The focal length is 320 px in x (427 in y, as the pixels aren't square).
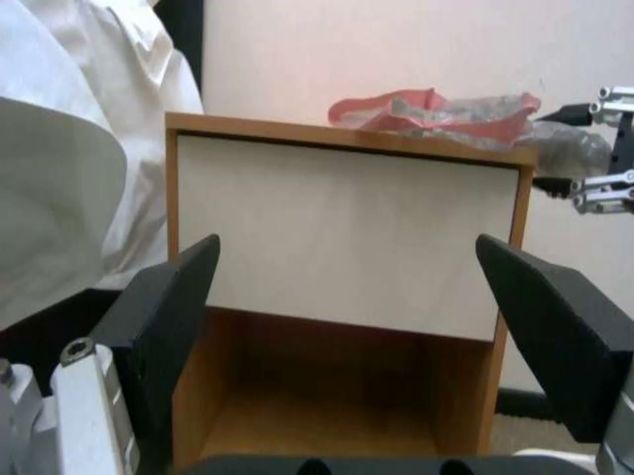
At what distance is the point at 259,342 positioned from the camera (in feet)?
2.309

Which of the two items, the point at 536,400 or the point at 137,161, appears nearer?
the point at 137,161

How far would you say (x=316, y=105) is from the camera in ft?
2.129

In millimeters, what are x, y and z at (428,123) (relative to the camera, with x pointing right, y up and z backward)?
(91, 71, -268)

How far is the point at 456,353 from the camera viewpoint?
1.547 ft

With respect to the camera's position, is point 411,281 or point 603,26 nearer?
point 411,281

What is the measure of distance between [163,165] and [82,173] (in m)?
0.280

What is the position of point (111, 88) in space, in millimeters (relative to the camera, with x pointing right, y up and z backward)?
(-245, 134, -380)

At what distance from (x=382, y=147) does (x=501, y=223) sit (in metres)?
0.142

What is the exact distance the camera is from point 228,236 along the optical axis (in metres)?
0.359

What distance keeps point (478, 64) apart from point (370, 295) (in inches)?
18.20

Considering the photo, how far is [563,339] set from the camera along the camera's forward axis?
0.079 m

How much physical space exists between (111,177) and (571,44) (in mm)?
756

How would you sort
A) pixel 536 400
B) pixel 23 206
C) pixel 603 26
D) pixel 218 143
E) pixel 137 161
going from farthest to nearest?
pixel 536 400 > pixel 603 26 > pixel 137 161 > pixel 218 143 > pixel 23 206

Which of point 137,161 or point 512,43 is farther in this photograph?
point 512,43

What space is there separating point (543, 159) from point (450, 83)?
34.2cm

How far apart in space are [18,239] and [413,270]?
33.3 cm

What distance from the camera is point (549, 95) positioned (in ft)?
2.005

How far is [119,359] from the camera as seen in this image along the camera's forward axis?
0.076 m

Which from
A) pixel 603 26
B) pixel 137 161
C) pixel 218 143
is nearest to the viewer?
pixel 218 143

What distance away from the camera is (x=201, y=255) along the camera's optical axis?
115mm

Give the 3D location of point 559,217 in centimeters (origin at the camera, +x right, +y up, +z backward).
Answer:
(48.4, 3.1, -64.3)

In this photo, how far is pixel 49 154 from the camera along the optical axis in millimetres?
191
